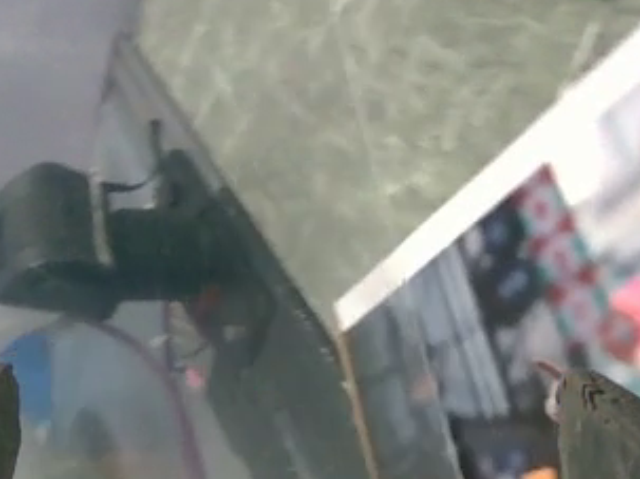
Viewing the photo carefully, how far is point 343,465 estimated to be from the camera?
0.477 metres

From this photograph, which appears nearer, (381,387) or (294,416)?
(381,387)

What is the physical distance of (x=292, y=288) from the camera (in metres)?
0.541

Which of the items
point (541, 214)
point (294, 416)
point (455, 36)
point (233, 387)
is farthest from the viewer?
point (233, 387)

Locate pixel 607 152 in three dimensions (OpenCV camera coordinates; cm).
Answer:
(10.2, -3.1, 32.8)

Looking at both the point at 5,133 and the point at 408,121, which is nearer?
the point at 408,121

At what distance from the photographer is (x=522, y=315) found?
1.190 ft

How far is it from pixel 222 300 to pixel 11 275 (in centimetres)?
13.5

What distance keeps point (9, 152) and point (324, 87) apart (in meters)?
0.450

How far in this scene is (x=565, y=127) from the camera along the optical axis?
34.7 centimetres

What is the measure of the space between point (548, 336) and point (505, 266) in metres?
0.036

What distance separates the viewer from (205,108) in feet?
2.183

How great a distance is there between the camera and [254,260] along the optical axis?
1.904 ft

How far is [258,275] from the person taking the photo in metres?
0.570

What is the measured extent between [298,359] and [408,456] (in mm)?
118

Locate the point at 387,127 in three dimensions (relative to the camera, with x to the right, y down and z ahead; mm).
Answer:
(34, -55, 460)

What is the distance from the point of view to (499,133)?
38.6 cm
